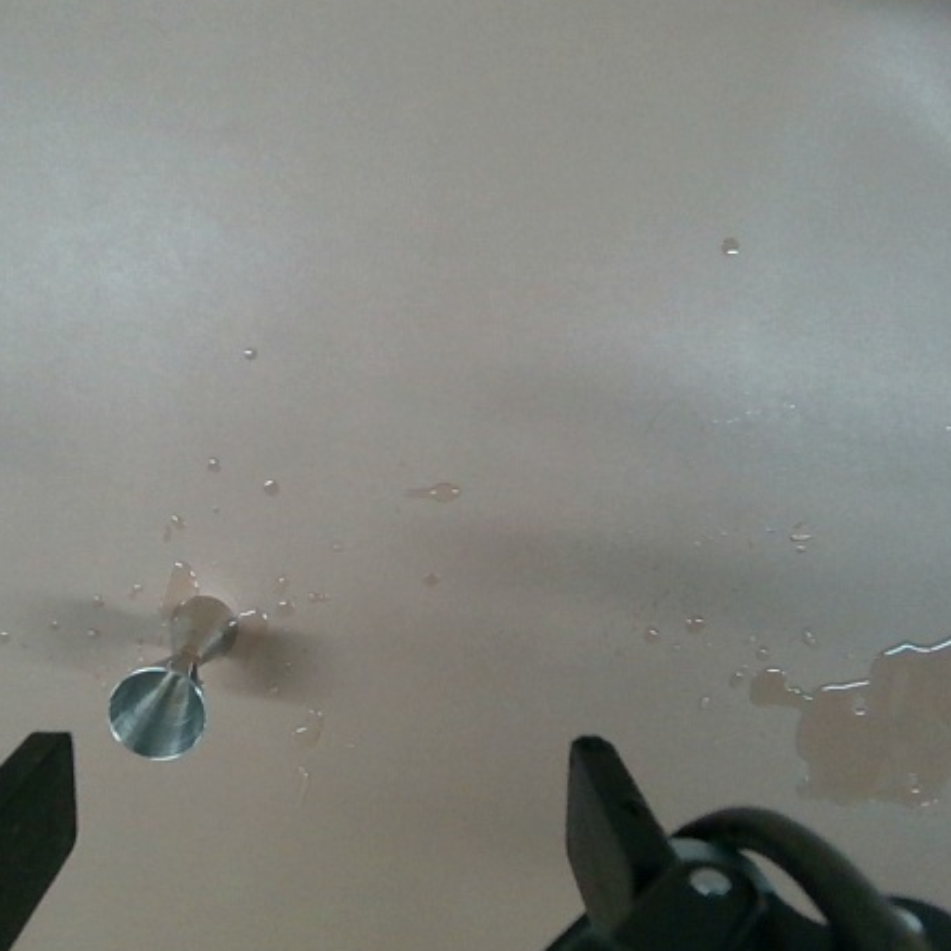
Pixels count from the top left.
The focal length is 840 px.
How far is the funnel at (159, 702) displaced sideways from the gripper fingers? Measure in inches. left 3.8 in
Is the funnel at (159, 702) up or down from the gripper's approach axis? down
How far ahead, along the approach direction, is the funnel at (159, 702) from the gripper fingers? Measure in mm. around 241 mm
